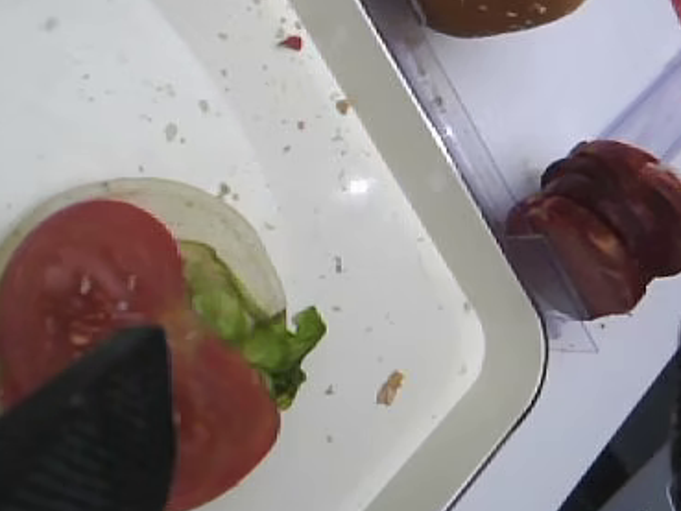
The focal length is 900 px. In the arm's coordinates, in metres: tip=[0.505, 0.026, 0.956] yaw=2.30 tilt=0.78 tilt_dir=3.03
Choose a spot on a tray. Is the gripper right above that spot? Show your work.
Tray: at (104, 50)
Where the gripper would land: (54, 336)
Offset right in the picture ≈ 0.009 m
Offset up in the picture ≈ 0.084 m
Picture right, in the arm's axes = (cos(yaw), sin(yaw)) = (cos(2.30), sin(2.30)) = (-0.666, 0.746)
Picture up, in the arm's axes = (-sin(yaw), cos(yaw)) = (-0.746, -0.666)
Move = offset right · picture right + offset up · picture up = 0.009 · (-0.666, 0.746) + 0.084 · (-0.746, -0.666) = (-0.069, -0.049) m
Target = tip + move = (0.505, 0.026) + (-0.069, -0.049) = (0.436, -0.023) m
Length of the move = √((-0.069)² + (-0.049)²) = 0.085 m
Lined up (within 0.02 m)? 0.085 ≥ 0.02, so no
